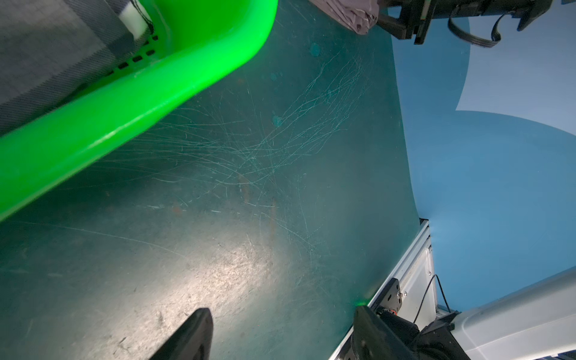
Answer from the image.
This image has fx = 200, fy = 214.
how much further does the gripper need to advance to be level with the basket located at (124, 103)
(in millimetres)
Still 22 millimetres.
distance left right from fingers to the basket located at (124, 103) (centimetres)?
It comes to 6.3 centimetres left.
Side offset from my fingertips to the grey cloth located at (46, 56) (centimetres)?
About 13.0 centimetres left.
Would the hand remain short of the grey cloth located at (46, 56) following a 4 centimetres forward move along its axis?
yes
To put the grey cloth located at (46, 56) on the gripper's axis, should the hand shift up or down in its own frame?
The gripper should go up.
